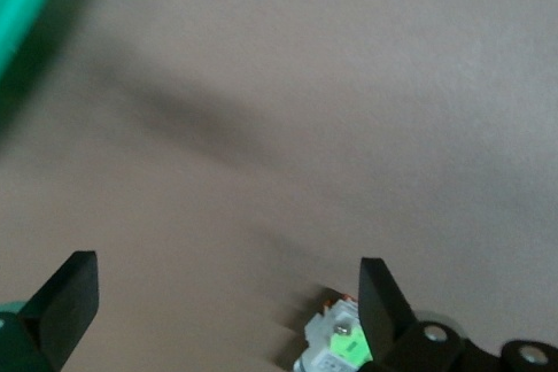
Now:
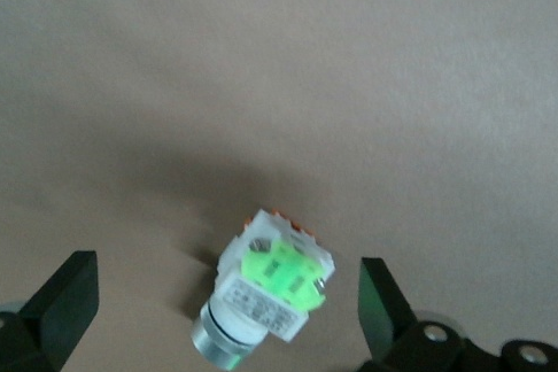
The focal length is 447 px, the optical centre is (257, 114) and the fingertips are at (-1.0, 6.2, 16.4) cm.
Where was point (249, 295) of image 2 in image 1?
[335, 364]
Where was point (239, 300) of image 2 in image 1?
[328, 367]
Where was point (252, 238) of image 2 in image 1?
[336, 322]
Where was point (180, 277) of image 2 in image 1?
[274, 339]
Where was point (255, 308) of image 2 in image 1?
out of view
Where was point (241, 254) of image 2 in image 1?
[328, 333]
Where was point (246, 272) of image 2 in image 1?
[333, 349]
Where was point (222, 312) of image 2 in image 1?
out of view
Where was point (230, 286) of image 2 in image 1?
[322, 358]
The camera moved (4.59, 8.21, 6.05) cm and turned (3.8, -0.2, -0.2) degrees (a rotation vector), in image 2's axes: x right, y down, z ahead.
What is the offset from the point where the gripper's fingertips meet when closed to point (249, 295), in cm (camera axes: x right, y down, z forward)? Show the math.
Match in image 1: (335, 364)
Lens distortion: small
Corrected for the turn = (335, 364) rotated by (-3.8, 0.2, 0.2) degrees = (339, 405)
Disparity in y = 405 − 295 = 110 px
Pixels from centre = 405 − 114 = 291 px
Depth = (focal length × move down − pixels from centre × move ahead) / disparity = (447 × 8.21 − 291 × 6.05) / 110 = (3669.87 − 1760.55) / 110 = 1909.32 / 110 = 17.4 cm
Right of the camera = (x − centre x) × depth / focal length = (249 − 257) × 17.4 / 447 = -0.3 cm
Down from the camera = (y − centre y) × depth / focal length = (295 − 114) × 17.4 / 447 = 7.0 cm
Offset = (right, down, depth) − fingertips = (-0.3, 7.0, 17.4) − (-1.0, 6.2, 16.4) = (0.7, 0.8, 1.0) cm
Between the fingers? maybe
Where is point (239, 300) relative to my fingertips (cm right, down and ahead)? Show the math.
Match in image 1: (328, 367)
Lens distortion: small
Corrected for the turn = (328, 367) rotated by (-3.8, 0.2, 0.2) degrees = (332, 408)
Disparity in y = 408 − 300 = 108 px
Pixels from centre = 408 − 114 = 294 px
Depth = (focal length × move down − pixels from centre × move ahead) / disparity = (447 × 8.21 − 294 × 6.05) / 108 = (3669.87 − 1778.7) / 108 = 1891.17 / 108 = 17.5 cm
Right of the camera = (x − centre x) × depth / focal length = (239 − 257) × 17.5 / 447 = -0.7 cm
Down from the camera = (y − centre y) × depth / focal length = (300 − 114) × 17.5 / 447 = 7.3 cm
Offset = (right, down, depth) − fingertips = (-0.7, 7.3, 17.5) − (-1.0, 6.2, 16.4) = (0.3, 1.1, 1.1) cm
Between the fingers? maybe
